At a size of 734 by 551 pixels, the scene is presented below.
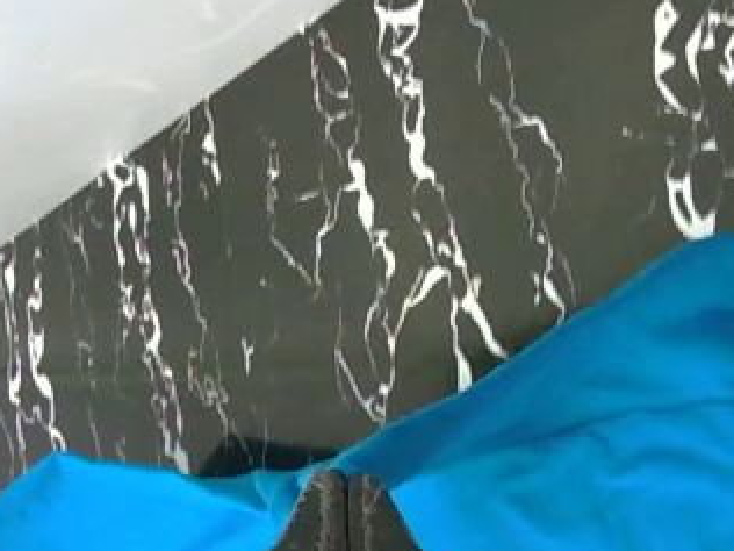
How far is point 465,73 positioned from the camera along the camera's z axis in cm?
34.7

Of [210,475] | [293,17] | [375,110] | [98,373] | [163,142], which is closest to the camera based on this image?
[375,110]

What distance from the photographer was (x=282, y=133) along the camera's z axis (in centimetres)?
42.1

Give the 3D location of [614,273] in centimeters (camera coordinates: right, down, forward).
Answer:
(8.1, 0.0, 29.9)

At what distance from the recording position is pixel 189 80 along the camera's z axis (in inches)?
17.57

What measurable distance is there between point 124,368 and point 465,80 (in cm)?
27.1

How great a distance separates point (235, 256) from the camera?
442 millimetres

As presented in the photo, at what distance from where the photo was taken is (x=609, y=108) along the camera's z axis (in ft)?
0.998

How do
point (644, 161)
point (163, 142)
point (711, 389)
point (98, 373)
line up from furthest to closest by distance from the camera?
point (98, 373) → point (163, 142) → point (644, 161) → point (711, 389)

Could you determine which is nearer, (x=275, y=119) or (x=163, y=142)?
(x=275, y=119)

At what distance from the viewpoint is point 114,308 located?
0.523 m

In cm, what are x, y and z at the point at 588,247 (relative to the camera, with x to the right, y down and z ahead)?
(7.4, -0.9, 30.6)

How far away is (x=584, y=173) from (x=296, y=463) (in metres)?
0.186

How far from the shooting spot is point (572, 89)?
0.314 metres

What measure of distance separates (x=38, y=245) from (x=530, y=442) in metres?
0.397

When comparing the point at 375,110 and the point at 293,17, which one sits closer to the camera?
the point at 375,110

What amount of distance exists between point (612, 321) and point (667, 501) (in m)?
0.057

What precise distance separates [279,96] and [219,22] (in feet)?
0.140

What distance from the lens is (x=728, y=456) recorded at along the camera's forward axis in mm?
261

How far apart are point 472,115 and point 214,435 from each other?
0.688ft

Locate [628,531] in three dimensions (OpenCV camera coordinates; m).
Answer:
(0.083, 0.081, 0.283)

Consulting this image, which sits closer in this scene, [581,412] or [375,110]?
[581,412]

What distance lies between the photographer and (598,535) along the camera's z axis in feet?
0.954
